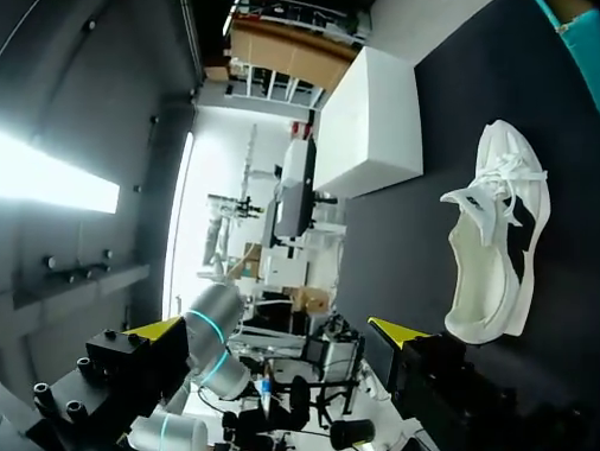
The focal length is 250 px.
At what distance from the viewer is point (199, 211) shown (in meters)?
4.541

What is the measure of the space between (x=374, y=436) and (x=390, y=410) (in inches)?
12.19

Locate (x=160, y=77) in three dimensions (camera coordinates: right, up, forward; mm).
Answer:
(-2538, 2830, 3589)

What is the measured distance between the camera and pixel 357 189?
2.295 ft

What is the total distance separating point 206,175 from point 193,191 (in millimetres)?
411

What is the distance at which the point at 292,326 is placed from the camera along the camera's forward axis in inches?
93.93

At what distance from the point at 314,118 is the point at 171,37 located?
3.192 metres

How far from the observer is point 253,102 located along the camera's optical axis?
4683 mm

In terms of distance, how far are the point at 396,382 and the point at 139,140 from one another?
15.922 feet

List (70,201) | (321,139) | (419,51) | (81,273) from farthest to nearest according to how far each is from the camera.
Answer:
1. (81,273)
2. (419,51)
3. (70,201)
4. (321,139)

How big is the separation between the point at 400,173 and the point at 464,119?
0.190 metres

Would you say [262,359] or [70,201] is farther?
[262,359]

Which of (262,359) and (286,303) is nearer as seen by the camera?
(262,359)

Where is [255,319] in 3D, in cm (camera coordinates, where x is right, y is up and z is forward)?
(-76.1, -164.9, 412.7)

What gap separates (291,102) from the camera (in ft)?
15.316

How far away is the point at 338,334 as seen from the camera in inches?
76.66

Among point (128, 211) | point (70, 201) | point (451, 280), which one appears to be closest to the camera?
point (451, 280)

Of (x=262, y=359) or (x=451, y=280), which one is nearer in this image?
(x=451, y=280)

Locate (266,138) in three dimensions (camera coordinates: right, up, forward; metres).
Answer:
(-0.652, 1.744, 4.774)

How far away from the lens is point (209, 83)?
4.534 m

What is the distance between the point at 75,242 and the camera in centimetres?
220.3

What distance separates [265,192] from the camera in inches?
168.74

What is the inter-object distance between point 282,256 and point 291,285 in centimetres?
47.0
